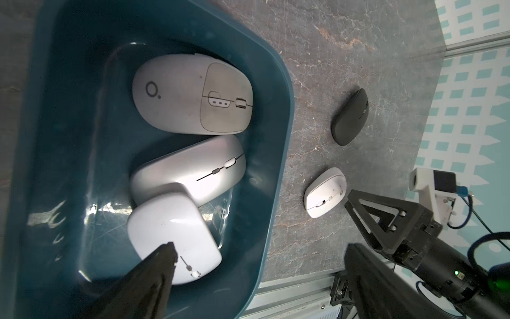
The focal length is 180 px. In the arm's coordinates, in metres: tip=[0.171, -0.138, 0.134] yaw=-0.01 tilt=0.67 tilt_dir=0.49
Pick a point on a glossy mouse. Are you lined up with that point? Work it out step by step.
Glossy mouse: pixel (170, 229)
Going straight down, the gripper lands at: (201, 197)
Error right in the picture ≈ -0.029 m
Error up in the picture ≈ -0.020 m
Picture right, in the arm's axes = (cos(yaw), sin(yaw)) = (cos(-0.01), sin(-0.01)) = (1.000, -0.010)
Picture up, in the arm's axes = (-sin(yaw), cos(yaw)) = (0.010, 1.000)
Move = error right * picture right + error up * picture up = -0.029 * (1.000, -0.010) + (-0.020) * (0.010, 1.000) = (-0.029, -0.020) m
Target = tip + move = (0.171, -0.138) + (-0.029, -0.020) = (0.142, -0.158) m
Distance to move = sqrt((-0.029)^2 + (-0.020)^2) = 0.035 m
Lined up (within 0.02 m)? 0.035 >= 0.02, so no
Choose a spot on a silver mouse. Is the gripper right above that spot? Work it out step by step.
Silver mouse: pixel (190, 170)
Going straight down, the gripper lands at: (201, 197)
Error right in the picture ≈ -0.009 m
Error up in the picture ≈ 0.026 m
Picture right, in the arm's axes = (cos(yaw), sin(yaw)) = (cos(-0.01), sin(-0.01)) = (1.000, -0.010)
Picture up, in the arm's axes = (-sin(yaw), cos(yaw)) = (0.010, 1.000)
Move = error right * picture right + error up * picture up = -0.009 * (1.000, -0.010) + 0.026 * (0.010, 1.000) = (-0.009, 0.026) m
Target = tip + move = (0.171, -0.138) + (-0.009, 0.026) = (0.162, -0.112) m
Distance to move = sqrt((-0.009)^2 + 0.026^2) = 0.028 m
Lined up (within 0.02 m)? 0.028 >= 0.02, so no
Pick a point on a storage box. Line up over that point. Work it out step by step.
Storage box: pixel (278, 154)
Going straight down, the gripper lands at: (201, 197)
Error right in the picture ≈ 0.068 m
Error up in the picture ≈ 0.037 m
Picture right, in the arm's axes = (cos(yaw), sin(yaw)) = (cos(-0.01), sin(-0.01)) = (1.000, -0.010)
Picture up, in the arm's axes = (-sin(yaw), cos(yaw)) = (0.010, 1.000)
Move = error right * picture right + error up * picture up = 0.068 * (1.000, -0.010) + 0.037 * (0.010, 1.000) = (0.068, 0.036) m
Target = tip + move = (0.171, -0.138) + (0.068, 0.036) = (0.239, -0.102) m
Distance to move = sqrt(0.068^2 + 0.036^2) = 0.077 m
Lined up before moving (within 0.02 m)? 0.077 >= 0.02, so no
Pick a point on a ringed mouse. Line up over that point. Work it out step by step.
Ringed mouse: pixel (190, 93)
Going straight down, the gripper lands at: (201, 197)
Error right in the picture ≈ -0.008 m
Error up in the picture ≈ 0.088 m
Picture right, in the arm's axes = (cos(yaw), sin(yaw)) = (cos(-0.01), sin(-0.01)) = (1.000, -0.010)
Picture up, in the arm's axes = (-sin(yaw), cos(yaw)) = (0.010, 1.000)
Move = error right * picture right + error up * picture up = -0.008 * (1.000, -0.010) + 0.088 * (0.010, 1.000) = (-0.007, 0.088) m
Target = tip + move = (0.171, -0.138) + (-0.007, 0.088) = (0.164, -0.050) m
Distance to move = sqrt((-0.007)^2 + 0.088^2) = 0.088 m
Lined up before moving (within 0.02 m)? 0.088 >= 0.02, so no
